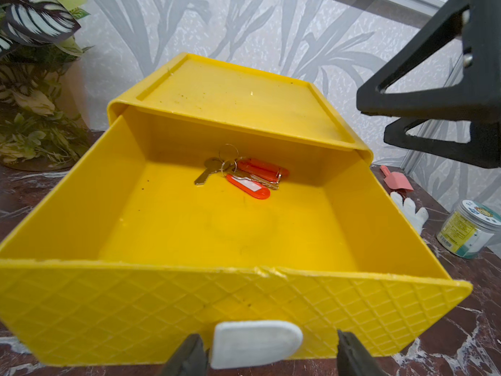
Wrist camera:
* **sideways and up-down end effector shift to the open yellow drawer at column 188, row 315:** Left by 0.032 m, up by 0.011 m
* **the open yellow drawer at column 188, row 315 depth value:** 0.094 m
